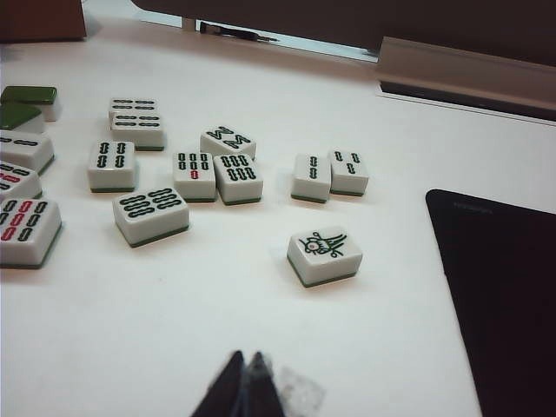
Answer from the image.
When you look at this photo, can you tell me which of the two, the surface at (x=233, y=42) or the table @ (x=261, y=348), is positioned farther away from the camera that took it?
The surface at (x=233, y=42).
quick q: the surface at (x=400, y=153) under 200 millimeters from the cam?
No.
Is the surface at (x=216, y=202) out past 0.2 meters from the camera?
Yes.
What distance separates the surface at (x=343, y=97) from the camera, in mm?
Approximately 551 millimeters.
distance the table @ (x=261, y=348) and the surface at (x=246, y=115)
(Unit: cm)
Approximately 30.2 centimeters.
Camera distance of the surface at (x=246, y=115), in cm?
Approximately 46.1 centimeters.
